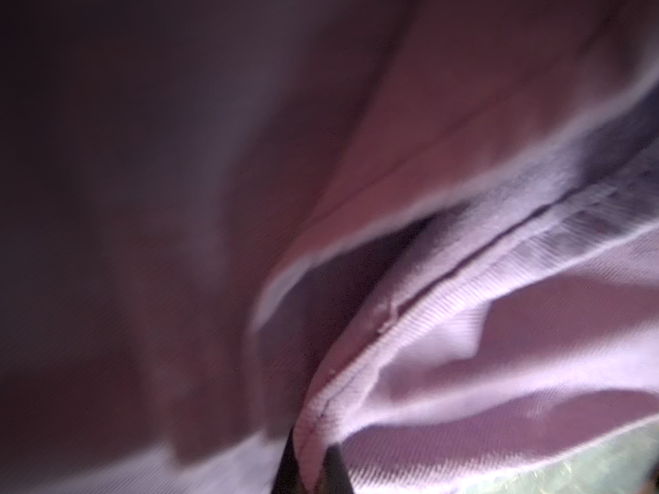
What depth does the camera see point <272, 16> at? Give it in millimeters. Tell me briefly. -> From the lens, point <272, 16> is about 72 millimeters away.
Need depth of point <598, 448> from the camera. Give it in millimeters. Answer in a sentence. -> As far as I can tell, point <598, 448> is 251 millimeters from the camera.
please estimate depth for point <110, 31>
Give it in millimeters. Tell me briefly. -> Point <110, 31> sits 65 millimeters from the camera.
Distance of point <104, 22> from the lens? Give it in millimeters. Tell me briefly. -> Point <104, 22> appears at a camera distance of 64 millimeters.
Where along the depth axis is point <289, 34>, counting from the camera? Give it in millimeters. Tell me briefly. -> The camera's distance to point <289, 34> comes out to 74 millimeters.
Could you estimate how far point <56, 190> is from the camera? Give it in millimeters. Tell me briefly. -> Point <56, 190> lies at roughly 69 millimeters from the camera.
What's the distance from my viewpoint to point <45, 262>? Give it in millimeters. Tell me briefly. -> The range from the camera to point <45, 262> is 72 millimeters.
